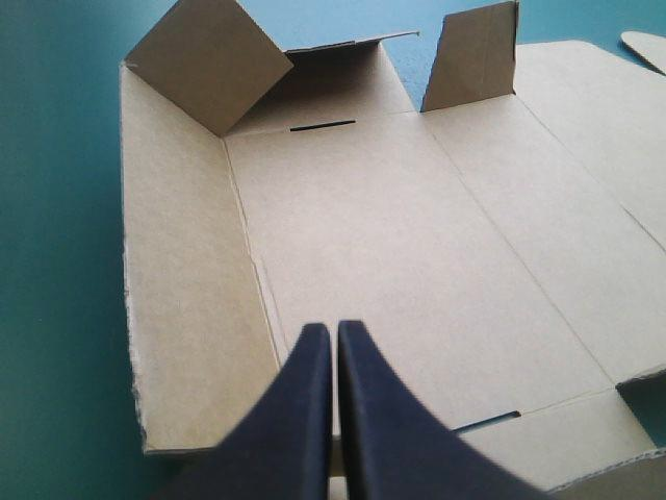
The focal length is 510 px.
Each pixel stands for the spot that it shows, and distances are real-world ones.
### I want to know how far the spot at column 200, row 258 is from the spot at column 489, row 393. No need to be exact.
179 mm.

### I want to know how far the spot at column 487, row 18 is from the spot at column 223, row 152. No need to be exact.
248 mm.

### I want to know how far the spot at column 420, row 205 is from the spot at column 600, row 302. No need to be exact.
137 mm.

